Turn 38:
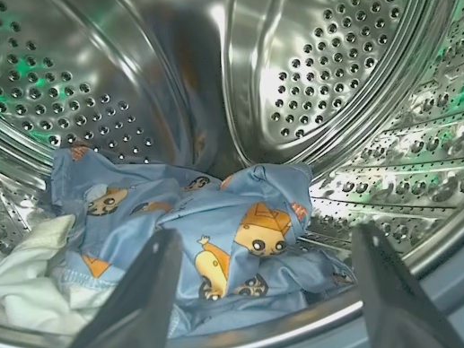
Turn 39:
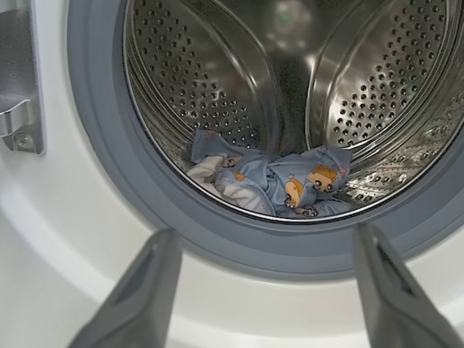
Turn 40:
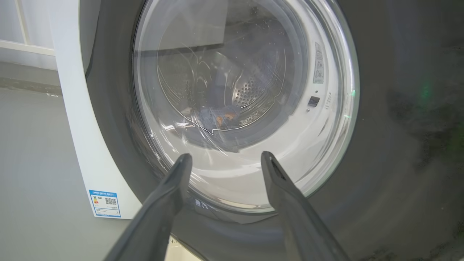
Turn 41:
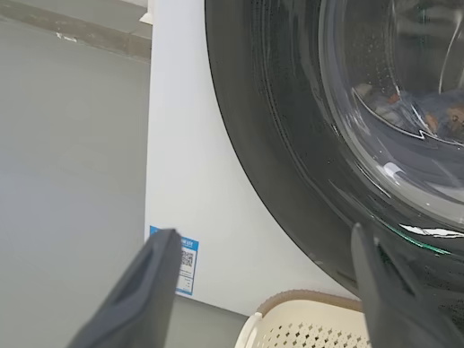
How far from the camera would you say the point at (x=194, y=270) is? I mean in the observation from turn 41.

Roughly 539 mm.

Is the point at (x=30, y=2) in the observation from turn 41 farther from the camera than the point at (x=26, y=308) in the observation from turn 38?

Yes.

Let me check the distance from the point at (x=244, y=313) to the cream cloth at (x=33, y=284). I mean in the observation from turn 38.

Roughly 95 mm.

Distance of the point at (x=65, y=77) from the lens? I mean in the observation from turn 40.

Roughly 266 mm.

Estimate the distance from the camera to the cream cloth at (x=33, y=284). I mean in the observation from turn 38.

Roughly 205 mm.

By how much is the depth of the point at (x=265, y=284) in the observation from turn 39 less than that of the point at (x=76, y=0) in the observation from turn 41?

743 mm.

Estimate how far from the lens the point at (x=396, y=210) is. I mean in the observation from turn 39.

Roughly 334 mm.

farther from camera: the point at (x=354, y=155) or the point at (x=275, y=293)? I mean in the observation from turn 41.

The point at (x=275, y=293).

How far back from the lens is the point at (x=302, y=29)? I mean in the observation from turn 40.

Roughly 297 mm.

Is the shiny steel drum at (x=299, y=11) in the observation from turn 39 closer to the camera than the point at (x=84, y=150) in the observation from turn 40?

No.

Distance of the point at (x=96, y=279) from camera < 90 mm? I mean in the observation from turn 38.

No.

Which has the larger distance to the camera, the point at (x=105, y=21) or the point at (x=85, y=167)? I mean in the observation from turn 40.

The point at (x=85, y=167).

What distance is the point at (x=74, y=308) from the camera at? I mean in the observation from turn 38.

Roughly 201 mm.

